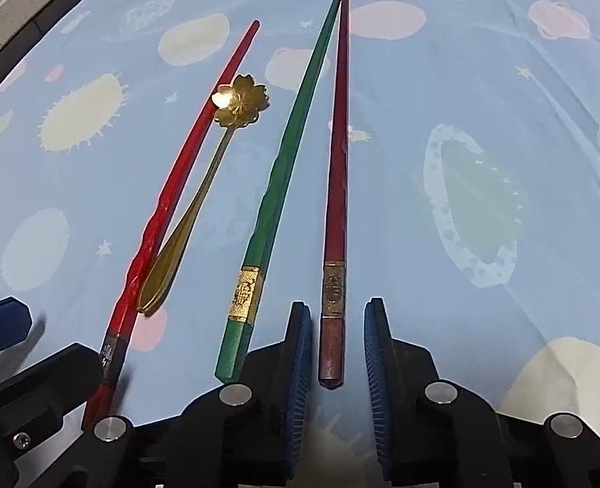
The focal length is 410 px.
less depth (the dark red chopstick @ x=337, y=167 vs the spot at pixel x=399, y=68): the dark red chopstick @ x=337, y=167
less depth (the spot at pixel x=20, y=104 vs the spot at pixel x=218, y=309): the spot at pixel x=218, y=309
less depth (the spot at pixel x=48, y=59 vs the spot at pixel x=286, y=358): the spot at pixel x=286, y=358
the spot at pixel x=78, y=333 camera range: 145 mm
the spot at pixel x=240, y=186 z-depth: 166 mm
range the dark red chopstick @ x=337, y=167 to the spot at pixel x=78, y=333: 123 mm
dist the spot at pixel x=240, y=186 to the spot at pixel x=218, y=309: 53 mm
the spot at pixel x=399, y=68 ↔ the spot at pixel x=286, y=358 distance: 150 mm
